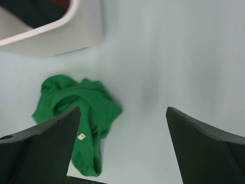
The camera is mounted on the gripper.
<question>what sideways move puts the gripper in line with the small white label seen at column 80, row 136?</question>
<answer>Left: 97mm.</answer>
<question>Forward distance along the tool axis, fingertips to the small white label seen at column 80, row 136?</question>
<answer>55mm.</answer>
